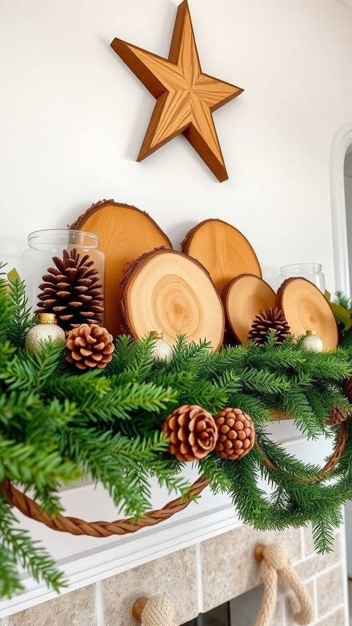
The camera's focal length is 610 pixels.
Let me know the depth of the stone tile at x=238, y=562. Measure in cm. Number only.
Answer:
109.2
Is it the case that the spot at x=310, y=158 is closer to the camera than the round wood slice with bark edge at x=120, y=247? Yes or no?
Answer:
No.
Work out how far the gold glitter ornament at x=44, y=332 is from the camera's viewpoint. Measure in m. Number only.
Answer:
0.705
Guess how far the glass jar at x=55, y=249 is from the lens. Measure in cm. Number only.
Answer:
85.0
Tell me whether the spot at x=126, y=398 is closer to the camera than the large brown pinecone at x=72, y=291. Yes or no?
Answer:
Yes.
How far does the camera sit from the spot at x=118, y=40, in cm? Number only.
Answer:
100.3
